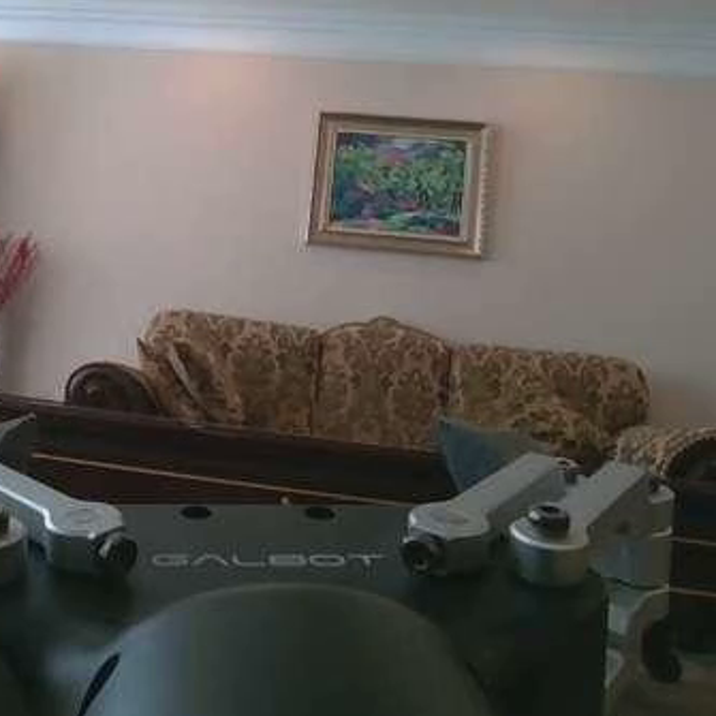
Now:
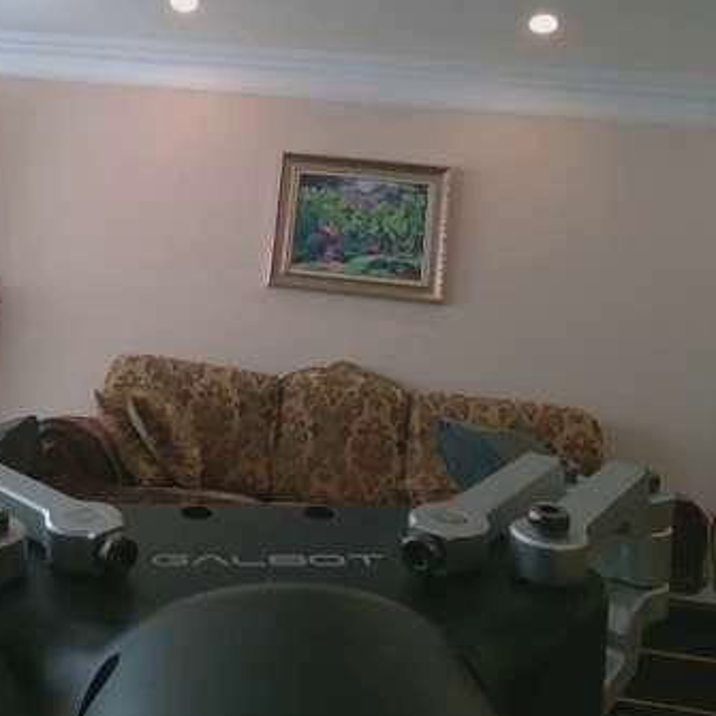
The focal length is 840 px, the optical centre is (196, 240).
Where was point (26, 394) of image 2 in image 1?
[67, 349]
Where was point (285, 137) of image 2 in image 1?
[321, 97]
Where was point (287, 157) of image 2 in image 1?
[324, 116]
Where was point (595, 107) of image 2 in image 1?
[635, 62]
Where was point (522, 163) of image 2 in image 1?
[561, 118]
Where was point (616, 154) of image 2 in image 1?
[658, 108]
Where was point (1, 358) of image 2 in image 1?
[42, 317]
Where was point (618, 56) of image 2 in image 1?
[659, 7]
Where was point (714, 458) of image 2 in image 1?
out of view
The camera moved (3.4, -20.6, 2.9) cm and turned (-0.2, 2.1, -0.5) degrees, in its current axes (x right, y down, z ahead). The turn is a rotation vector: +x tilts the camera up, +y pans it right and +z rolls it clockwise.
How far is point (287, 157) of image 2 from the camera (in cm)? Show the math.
Same point in image 1: (324, 116)
Lens distortion: small
With the camera's turn undone = (324, 116) rotated by (0.2, -2.1, 0.5) degrees = (294, 115)
Parallax in y = 115 − 157 = -42 px
Pixels from centre = 115 − 240 = -125 px
Depth = (focal length × move down − pixels from centre × move ahead) ÷ parallax = (840 × (-20.6) − (-125) × 2.9) ÷ (-42) = (-17304 − (-362.5)) ÷ (-42) = -16941.5 ÷ (-42) = 403.4 cm
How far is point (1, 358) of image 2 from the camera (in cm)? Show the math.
Same point in image 1: (42, 317)
Lens distortion: small
With the camera's turn undone = (42, 317) rotated by (0.2, -2.1, 0.5) degrees = (9, 313)
Parallax in y = 313 − 358 = -45 px
Pixels from centre = 313 − 240 = 73 px
Depth = (focal length × move down − pixels from centre × move ahead) ÷ parallax = (840 × (-20.6) − 73 × 2.9) ÷ (-45) = (-17304 − 211.7) ÷ (-45) = -17515.7 ÷ (-45) = 389.2 cm
